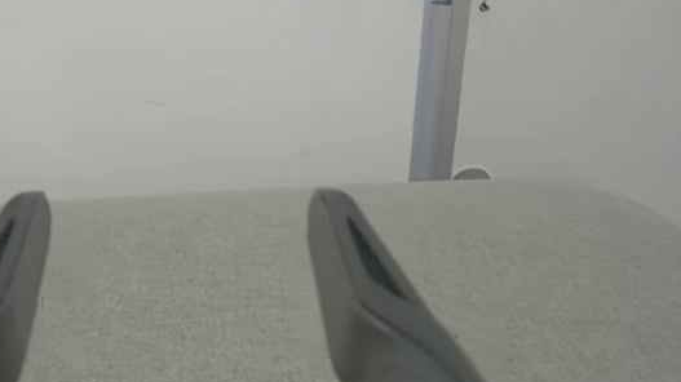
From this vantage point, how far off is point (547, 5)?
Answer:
726 millimetres.
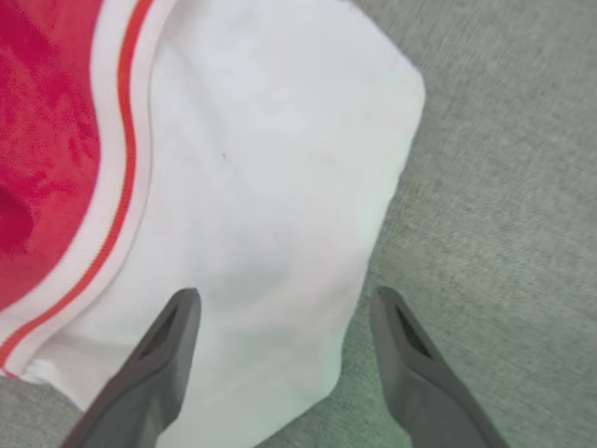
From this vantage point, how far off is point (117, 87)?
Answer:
114 millimetres.
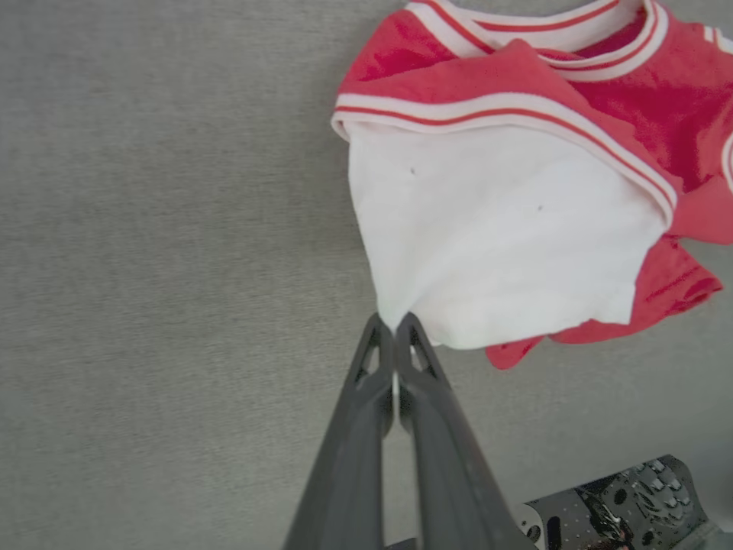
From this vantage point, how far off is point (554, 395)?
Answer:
247 millimetres.
